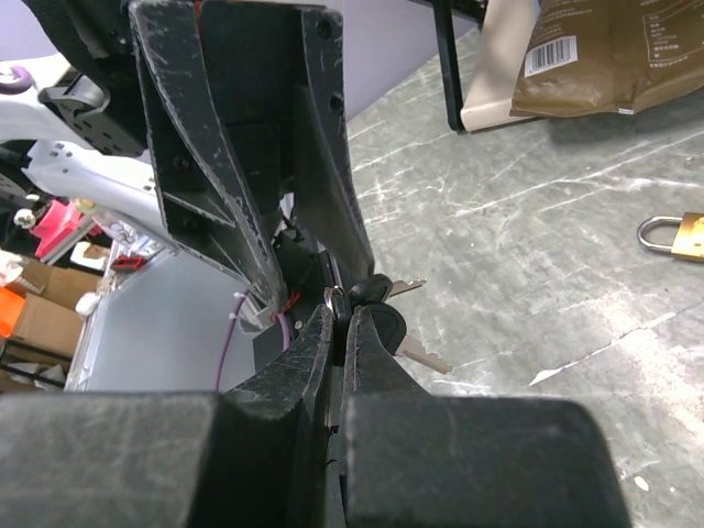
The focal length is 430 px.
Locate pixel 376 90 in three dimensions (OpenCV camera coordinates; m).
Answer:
(0.027, -0.278, 0.702)

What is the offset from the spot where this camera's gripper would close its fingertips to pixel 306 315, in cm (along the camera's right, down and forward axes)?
(-5.6, 4.3, 34.9)

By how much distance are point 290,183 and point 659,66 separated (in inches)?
13.61

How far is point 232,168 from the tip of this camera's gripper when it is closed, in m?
0.071

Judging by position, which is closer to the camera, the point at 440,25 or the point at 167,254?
the point at 440,25

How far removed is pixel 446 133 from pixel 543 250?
0.739ft

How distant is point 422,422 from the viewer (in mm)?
32

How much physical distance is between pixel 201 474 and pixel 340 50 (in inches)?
7.72

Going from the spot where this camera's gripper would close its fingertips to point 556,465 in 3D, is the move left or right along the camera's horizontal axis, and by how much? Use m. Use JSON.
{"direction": "right", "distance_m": 0.019}

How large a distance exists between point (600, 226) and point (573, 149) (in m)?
0.097

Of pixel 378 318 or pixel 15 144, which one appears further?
pixel 15 144

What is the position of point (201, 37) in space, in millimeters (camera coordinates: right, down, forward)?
(-61, -86, 166)

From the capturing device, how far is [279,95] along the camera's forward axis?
0.639 ft

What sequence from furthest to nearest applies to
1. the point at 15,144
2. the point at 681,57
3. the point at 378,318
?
the point at 15,144 → the point at 681,57 → the point at 378,318

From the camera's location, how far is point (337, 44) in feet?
0.628

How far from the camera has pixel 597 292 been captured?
0.337m

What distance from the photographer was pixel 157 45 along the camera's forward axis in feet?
0.501

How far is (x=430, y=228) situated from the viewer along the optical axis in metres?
0.472

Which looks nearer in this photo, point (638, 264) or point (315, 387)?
point (315, 387)

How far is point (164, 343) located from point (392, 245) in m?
0.397

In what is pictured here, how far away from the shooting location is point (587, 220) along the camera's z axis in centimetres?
37.2

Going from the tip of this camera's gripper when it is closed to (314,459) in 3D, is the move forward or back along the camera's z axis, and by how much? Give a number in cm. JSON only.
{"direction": "back", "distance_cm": 8.6}

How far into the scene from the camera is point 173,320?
0.675 metres

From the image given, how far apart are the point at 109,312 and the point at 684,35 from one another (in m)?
0.938

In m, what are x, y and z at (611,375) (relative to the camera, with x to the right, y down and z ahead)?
(0.176, 0.080, 0.302)

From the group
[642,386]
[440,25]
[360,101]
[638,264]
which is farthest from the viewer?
[360,101]

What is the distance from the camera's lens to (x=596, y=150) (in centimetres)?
40.3
